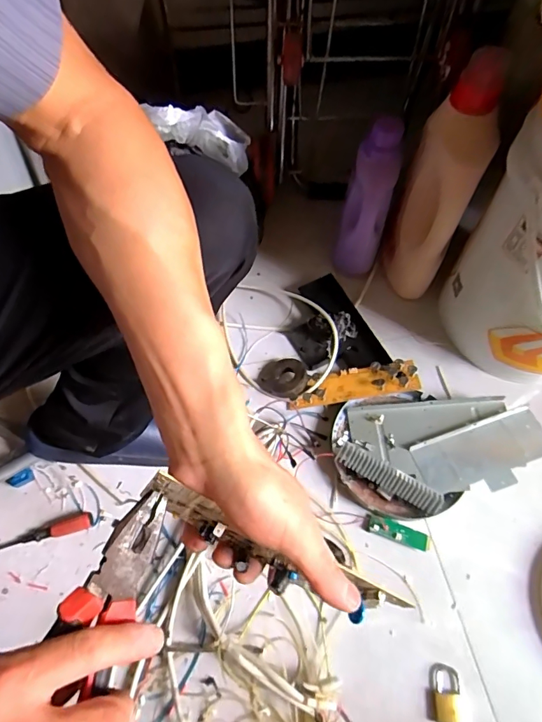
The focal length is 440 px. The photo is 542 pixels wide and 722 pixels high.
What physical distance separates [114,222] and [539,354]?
641 millimetres

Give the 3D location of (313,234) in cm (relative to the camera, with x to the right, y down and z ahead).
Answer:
(8.5, -26.9, 93.1)

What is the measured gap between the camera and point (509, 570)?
63.5 cm

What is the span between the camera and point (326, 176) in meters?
0.916

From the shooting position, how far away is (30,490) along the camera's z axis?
650 millimetres

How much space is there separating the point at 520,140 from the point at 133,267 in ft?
1.743

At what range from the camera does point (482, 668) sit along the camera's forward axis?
1.917ft

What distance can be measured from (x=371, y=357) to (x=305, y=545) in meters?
0.529

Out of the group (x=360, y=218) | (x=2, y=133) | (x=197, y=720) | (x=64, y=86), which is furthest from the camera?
(x=360, y=218)

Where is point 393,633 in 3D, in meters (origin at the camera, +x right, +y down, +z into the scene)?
(0.153, 0.345, 0.592)

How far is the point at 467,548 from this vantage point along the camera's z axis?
0.637 metres

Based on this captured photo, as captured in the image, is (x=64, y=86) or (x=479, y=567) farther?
(x=479, y=567)

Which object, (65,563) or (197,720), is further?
(65,563)

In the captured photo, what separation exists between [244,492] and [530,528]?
22.25 inches

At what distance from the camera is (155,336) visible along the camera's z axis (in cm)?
26.7

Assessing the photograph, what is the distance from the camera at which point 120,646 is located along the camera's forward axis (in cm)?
24.4

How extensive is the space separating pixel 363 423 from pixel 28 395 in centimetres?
53.7

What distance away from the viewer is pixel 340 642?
587 millimetres

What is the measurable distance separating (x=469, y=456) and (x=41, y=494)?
633 mm

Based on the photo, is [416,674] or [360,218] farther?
[360,218]

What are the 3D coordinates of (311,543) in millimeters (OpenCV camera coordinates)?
(22, 108, 271)

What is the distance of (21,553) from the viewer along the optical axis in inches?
24.22

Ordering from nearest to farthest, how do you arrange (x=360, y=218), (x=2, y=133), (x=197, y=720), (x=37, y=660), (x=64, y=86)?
(x=37, y=660) → (x=64, y=86) → (x=197, y=720) → (x=2, y=133) → (x=360, y=218)
